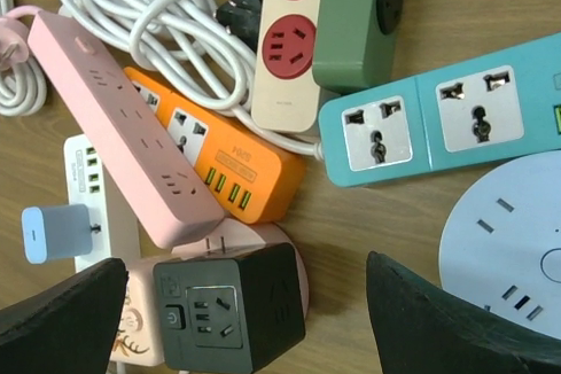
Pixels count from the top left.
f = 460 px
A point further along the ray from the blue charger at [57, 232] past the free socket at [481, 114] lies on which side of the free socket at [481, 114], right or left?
right
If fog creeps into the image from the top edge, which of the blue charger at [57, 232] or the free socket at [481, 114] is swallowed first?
the free socket
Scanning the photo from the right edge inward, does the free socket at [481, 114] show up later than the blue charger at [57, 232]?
no
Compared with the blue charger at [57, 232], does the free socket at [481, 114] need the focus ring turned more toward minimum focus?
yes
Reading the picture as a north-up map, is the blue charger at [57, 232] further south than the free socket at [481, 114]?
yes
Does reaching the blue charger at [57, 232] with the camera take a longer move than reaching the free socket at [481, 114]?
yes
